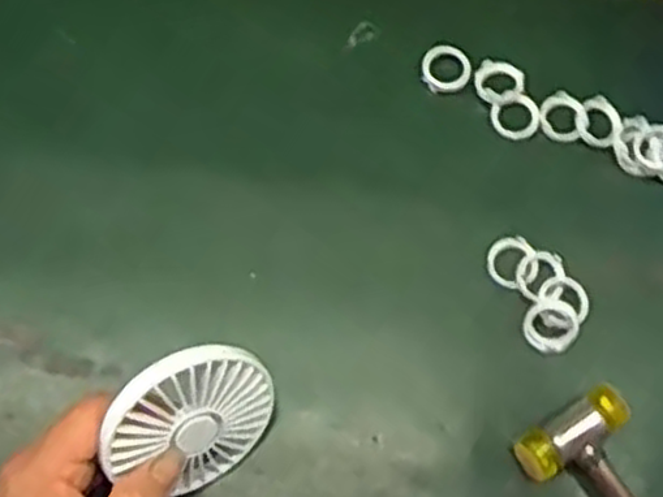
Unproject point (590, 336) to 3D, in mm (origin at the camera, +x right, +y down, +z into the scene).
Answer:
(142, 48, 497)

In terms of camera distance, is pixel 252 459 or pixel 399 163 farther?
pixel 399 163

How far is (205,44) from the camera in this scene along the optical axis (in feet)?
1.863

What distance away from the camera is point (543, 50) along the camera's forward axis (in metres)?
0.552

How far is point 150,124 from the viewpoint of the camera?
0.552 meters

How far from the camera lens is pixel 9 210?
1.739ft

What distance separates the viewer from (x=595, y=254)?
513mm

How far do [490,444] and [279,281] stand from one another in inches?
5.73

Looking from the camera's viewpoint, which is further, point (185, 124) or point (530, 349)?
point (185, 124)

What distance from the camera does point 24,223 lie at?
1.732 feet

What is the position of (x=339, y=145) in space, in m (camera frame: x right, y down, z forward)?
(0.005, -0.061, 0.542)

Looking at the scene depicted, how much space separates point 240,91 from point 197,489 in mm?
237

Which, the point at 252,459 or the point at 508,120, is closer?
the point at 252,459

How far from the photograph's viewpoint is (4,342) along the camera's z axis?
0.497 m

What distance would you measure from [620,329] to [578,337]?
23 millimetres

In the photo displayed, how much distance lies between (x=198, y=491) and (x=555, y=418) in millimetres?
189

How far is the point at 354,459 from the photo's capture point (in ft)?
1.588

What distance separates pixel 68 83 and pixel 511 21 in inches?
10.74

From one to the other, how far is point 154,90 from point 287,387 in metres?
0.201

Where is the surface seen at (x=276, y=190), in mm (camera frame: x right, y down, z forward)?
(-32, -34, 537)

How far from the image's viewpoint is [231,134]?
0.551 m
